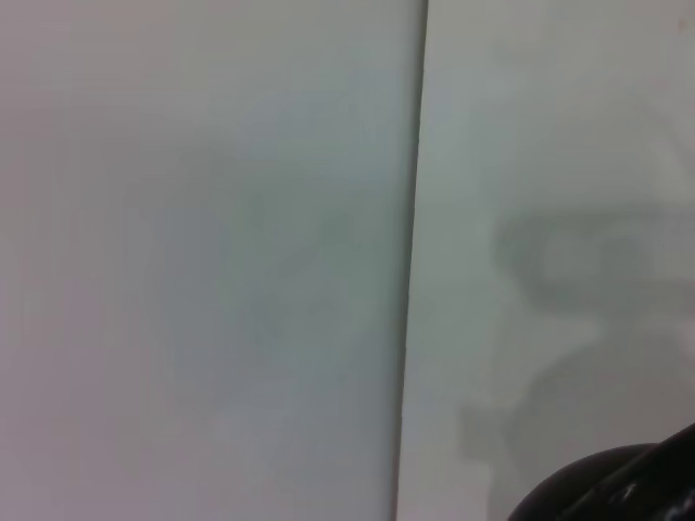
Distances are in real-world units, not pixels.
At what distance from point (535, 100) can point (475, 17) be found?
0.07m

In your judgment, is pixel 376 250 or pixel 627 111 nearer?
pixel 627 111

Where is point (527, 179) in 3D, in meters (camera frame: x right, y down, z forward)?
(0.101, -0.045, 0.360)

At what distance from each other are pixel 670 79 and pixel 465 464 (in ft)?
0.74

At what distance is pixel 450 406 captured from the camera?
0.38 meters

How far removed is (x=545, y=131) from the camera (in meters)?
0.35

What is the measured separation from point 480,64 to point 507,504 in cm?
24.5

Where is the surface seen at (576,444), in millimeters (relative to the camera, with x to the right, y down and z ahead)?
(118, 91, 334)

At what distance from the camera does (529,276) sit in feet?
1.17

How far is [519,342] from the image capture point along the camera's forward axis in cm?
35.6

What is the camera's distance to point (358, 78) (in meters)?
0.37

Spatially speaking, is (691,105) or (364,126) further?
(364,126)

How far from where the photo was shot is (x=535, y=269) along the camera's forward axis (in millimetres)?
353

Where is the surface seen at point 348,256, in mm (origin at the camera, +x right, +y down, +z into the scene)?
(4, -4, 368)

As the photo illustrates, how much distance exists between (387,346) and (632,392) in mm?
138

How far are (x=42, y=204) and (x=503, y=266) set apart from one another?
233 millimetres

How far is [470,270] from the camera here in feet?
1.24

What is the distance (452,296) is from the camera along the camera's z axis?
38.4 cm

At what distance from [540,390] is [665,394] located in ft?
0.20

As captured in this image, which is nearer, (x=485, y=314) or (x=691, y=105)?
(x=691, y=105)

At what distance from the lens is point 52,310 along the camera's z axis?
29.4 centimetres
